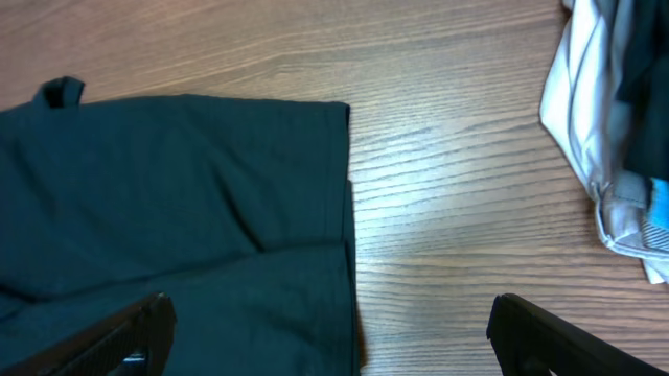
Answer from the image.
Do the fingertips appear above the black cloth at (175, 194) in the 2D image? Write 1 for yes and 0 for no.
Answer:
0.
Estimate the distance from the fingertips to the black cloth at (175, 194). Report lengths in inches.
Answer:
13.6 in from the fingertips.
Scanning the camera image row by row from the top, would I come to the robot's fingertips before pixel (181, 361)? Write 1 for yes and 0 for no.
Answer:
1.
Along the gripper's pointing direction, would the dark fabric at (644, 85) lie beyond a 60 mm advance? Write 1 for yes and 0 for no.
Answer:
1
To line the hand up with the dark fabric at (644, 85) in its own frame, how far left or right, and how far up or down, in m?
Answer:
Go 0.197 m to the right and 0.041 m up.
